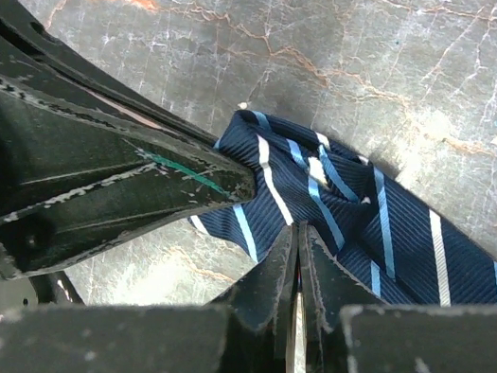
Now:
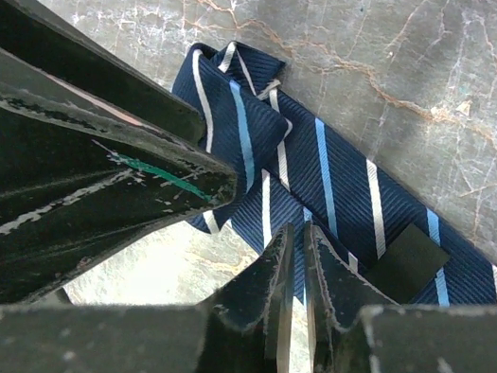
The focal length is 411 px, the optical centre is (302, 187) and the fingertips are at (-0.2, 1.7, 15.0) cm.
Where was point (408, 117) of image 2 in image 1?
[442, 148]
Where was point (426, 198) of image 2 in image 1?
[460, 227]
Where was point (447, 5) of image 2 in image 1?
[482, 41]
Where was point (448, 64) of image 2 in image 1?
[483, 98]
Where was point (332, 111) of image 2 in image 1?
[366, 139]
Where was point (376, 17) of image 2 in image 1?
[411, 50]
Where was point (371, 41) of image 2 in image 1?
[406, 73]
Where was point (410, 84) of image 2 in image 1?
[445, 116]
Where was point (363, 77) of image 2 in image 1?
[397, 107]
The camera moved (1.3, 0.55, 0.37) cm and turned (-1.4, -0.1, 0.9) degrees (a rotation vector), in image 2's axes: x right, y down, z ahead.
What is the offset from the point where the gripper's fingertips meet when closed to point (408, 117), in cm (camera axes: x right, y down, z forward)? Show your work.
Match in image 1: (442, 148)
Lens distortion: small
Without the rotation = (442, 148) rotated by (1.4, 0.1, -0.9) degrees = (442, 136)
Shift in x = 442 - 408 = 34 px
Pixels from centre = 442 - 302 = 140 px
Depth = (focal length · move right - pixels from centre · move ahead) / shift = (411 · 1.3 - 140 · 0.37) / 34 = (534.3 - 51.8) / 34 = 482.5 / 34 = 14.2 cm
Right of the camera = (x - centre x) · depth / focal length = (408 - 302) · 14.2 / 411 = 3.7 cm
Down from the camera = (y - centre y) · depth / focal length = (117 - 187) · 14.2 / 411 = -2.4 cm
From the fingertips = (right, down, depth) - fingertips = (3.7, -2.4, 14.2) - (-0.2, 1.7, 15.0) = (3.9, -4.1, -0.8) cm
Would the fingertips close on that exact spot? no
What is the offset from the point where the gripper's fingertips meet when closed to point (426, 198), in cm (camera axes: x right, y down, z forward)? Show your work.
Match in image 1: (460, 227)
Lens distortion: small
Without the rotation = (460, 227) rotated by (1.4, 0.1, -0.9) degrees = (461, 214)
Shift in x = 461 - 426 = 35 px
Pixels from centre = 461 - 302 = 159 px
Depth = (focal length · move right - pixels from centre · move ahead) / shift = (411 · 1.3 - 159 · 0.37) / 35 = (534.3 - 58.83) / 35 = 475.47 / 35 = 13.6 cm
Right of the camera = (x - centre x) · depth / focal length = (426 - 302) · 13.6 / 411 = 4.1 cm
Down from the camera = (y - centre y) · depth / focal length = (198 - 187) · 13.6 / 411 = 0.4 cm
From the fingertips = (right, down, depth) - fingertips = (4.1, 0.4, 13.6) - (-0.2, 1.7, 15.0) = (4.3, -1.3, -1.4) cm
Would the fingertips close on that exact spot? no
